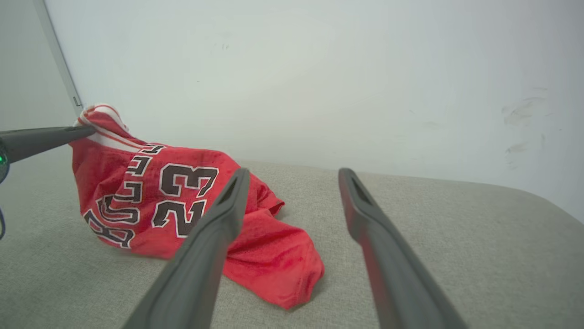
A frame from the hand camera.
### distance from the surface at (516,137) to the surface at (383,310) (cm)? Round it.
70 centimeters.

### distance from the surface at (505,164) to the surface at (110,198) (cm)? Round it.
81 centimeters.

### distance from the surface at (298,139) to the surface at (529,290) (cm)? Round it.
53 centimeters.

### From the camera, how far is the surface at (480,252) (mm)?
257 millimeters.

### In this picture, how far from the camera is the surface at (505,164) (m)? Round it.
0.54 meters.

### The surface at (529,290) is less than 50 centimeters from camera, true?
Yep.

